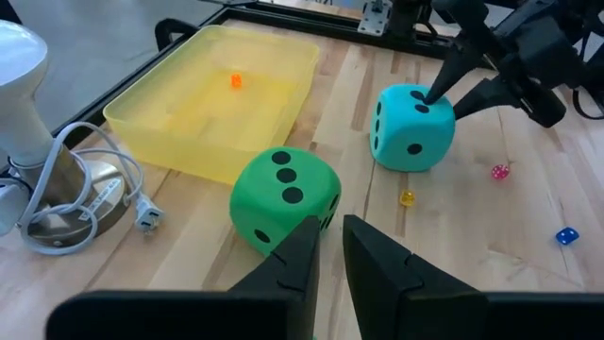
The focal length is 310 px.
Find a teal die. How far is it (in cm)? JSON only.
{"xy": [411, 133], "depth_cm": 33.4}
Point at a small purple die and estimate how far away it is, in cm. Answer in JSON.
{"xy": [567, 235], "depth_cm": 32.0}
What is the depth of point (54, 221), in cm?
27.4
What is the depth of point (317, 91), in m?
0.487
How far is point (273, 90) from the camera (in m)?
0.478
